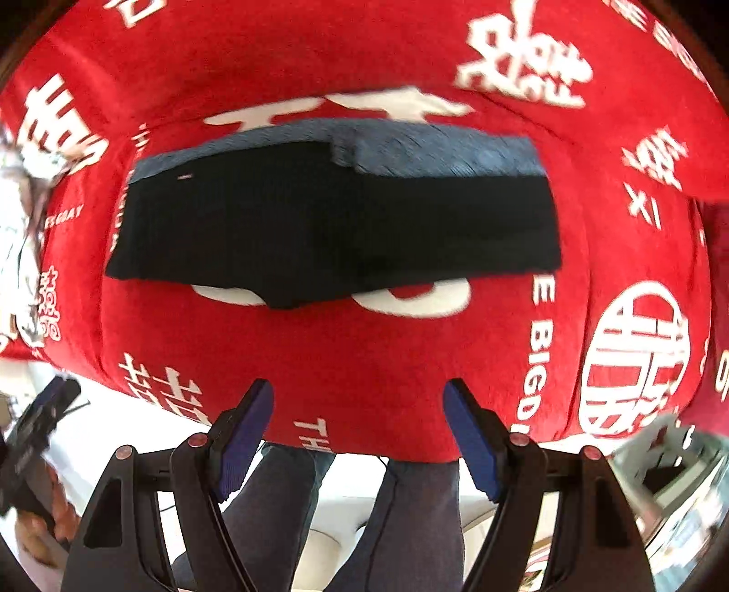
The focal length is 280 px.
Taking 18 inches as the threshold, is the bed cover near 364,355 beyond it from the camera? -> No
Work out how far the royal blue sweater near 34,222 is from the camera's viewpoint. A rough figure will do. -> No royal blue sweater in this image
